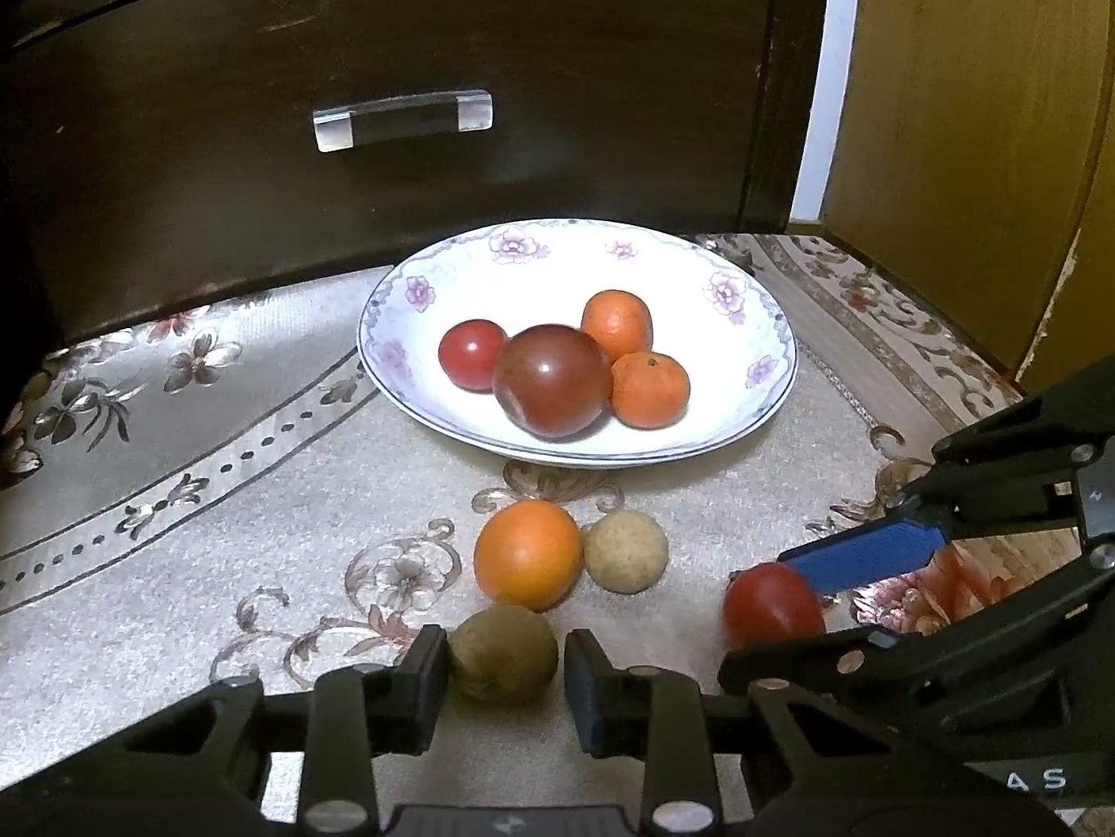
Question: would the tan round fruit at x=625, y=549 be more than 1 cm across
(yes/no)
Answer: yes

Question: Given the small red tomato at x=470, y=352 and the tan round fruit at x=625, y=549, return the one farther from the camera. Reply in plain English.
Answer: The small red tomato is further.

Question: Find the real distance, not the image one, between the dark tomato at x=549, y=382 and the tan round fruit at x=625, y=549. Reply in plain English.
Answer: Best guess: 6.3 cm.

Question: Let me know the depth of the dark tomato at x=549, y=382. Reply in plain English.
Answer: 19.6 cm or so.

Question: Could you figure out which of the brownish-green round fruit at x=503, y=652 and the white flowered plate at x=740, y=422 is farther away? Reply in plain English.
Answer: The farther one is the white flowered plate.

